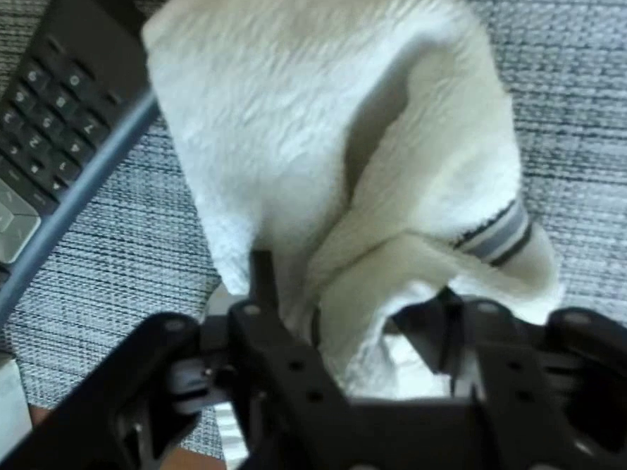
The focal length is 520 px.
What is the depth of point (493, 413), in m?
0.084
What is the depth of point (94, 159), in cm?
18.9
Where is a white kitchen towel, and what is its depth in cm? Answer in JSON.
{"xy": [303, 131], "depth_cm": 14.5}
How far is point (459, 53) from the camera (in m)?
0.136
